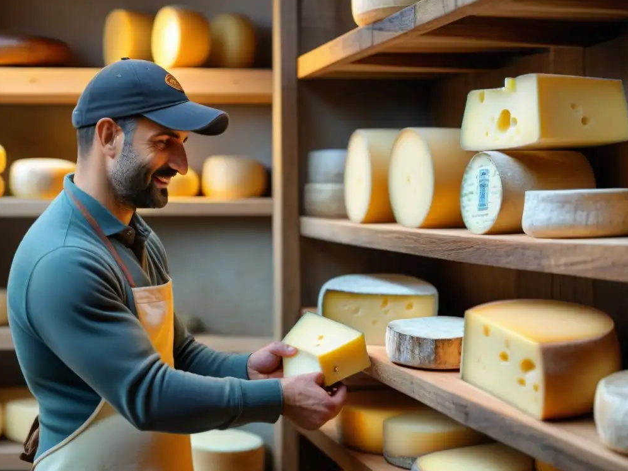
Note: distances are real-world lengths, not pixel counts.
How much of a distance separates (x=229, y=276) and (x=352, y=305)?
105 centimetres

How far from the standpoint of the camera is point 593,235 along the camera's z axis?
4.73ft

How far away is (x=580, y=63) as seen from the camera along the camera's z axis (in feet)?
6.17

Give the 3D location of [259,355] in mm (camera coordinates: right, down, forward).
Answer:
(-139, 305, 2097)

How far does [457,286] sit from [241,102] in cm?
111

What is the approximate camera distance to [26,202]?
2803mm

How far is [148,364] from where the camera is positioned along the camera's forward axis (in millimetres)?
1623

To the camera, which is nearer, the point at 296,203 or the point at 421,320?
the point at 421,320

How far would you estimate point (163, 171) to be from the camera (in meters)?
1.83

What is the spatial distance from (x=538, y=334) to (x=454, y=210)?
1.68ft

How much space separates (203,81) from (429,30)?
1226mm

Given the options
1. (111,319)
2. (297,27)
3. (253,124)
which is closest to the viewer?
(111,319)

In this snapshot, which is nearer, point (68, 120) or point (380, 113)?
point (380, 113)

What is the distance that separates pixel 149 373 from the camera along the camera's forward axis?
162 centimetres

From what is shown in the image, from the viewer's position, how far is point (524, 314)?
1.67 meters

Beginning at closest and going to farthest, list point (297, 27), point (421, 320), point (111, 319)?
point (111, 319), point (421, 320), point (297, 27)

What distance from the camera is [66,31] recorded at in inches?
124

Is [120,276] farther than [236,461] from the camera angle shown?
No

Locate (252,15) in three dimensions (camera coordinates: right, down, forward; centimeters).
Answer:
(-23, -84, 313)

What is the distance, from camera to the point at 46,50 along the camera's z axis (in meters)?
2.85

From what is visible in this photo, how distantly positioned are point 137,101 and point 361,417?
3.34ft

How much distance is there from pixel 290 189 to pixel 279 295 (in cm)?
35

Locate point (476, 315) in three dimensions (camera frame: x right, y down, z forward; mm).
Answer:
(338, 166, 1704)
